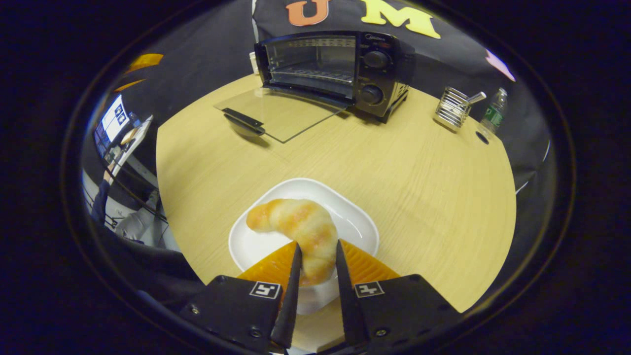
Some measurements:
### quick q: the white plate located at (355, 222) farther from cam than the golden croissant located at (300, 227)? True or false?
True.

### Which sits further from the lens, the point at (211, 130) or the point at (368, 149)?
The point at (211, 130).

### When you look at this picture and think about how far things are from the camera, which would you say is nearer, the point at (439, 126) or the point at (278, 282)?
The point at (278, 282).

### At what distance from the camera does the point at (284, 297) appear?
About 2.5 inches.

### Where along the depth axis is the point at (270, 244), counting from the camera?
About 6.3 inches.

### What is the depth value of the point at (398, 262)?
About 5.6 inches.

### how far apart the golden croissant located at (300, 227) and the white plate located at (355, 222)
About 2.8 inches.

